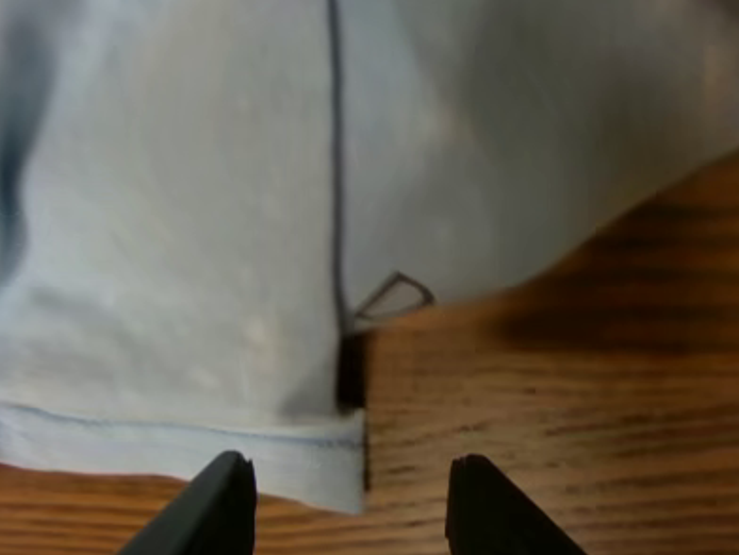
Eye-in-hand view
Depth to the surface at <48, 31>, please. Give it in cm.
12.7cm
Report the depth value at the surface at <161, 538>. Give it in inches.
2.6in
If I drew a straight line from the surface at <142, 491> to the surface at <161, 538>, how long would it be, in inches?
3.8in
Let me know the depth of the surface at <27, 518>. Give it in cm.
16.5cm
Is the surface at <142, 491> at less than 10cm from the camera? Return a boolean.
false
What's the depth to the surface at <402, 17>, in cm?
11.0cm
